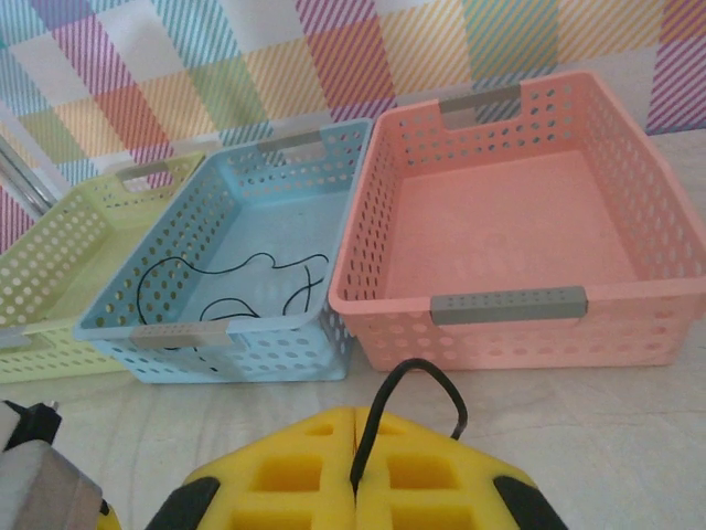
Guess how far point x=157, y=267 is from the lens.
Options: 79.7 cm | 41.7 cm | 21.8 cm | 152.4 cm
41.7 cm
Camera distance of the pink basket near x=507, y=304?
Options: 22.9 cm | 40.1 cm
22.9 cm
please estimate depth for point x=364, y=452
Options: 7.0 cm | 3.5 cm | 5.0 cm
7.0 cm
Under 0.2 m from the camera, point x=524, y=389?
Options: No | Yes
No
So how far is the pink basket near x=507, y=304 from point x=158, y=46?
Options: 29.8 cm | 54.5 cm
54.5 cm
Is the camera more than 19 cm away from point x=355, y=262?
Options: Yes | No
Yes
